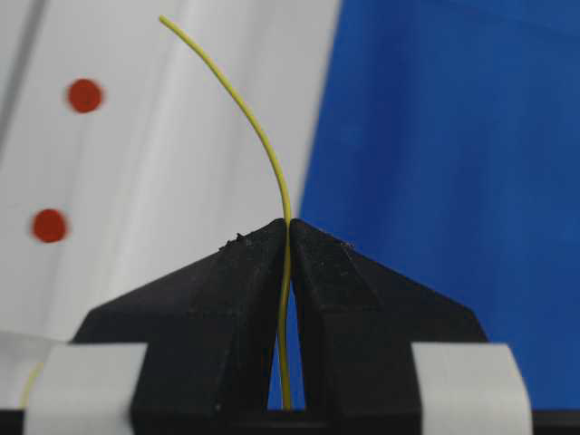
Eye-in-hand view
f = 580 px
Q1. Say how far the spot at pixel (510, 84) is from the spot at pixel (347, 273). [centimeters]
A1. The estimated distance from the spot at pixel (347, 273) to the spot at pixel (510, 84) is 25.4 cm.

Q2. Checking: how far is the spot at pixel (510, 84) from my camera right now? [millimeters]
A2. The camera sees the spot at pixel (510, 84) at a depth of 312 mm.

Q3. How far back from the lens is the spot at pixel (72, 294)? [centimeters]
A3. From where the picture was taken, the spot at pixel (72, 294) is about 25.4 cm away.

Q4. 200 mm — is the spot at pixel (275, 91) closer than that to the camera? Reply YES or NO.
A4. NO

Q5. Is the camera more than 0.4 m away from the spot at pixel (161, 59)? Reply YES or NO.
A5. NO

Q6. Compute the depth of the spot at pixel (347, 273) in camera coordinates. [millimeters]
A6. Measured from the camera, the spot at pixel (347, 273) is 100 mm away.

